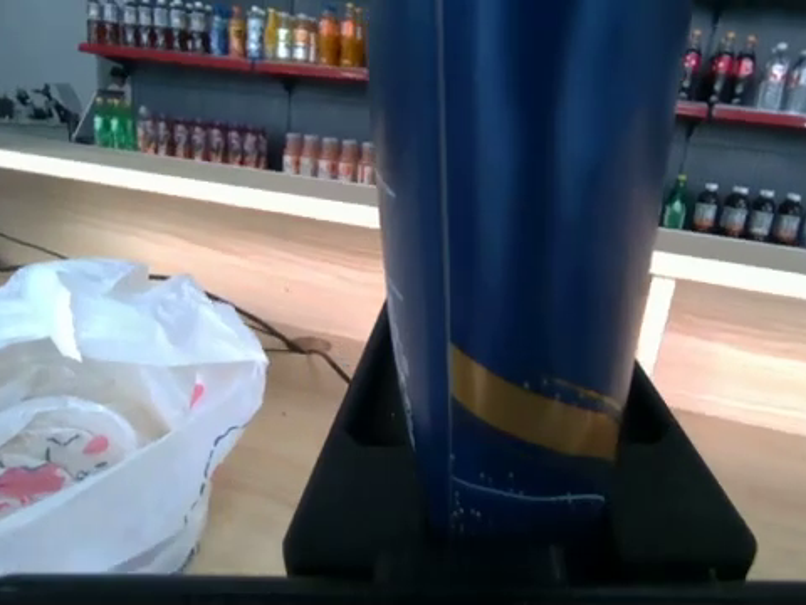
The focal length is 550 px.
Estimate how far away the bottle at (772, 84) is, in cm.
161.8
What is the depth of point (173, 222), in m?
0.605
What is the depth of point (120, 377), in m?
0.331
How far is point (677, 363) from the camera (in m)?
0.479
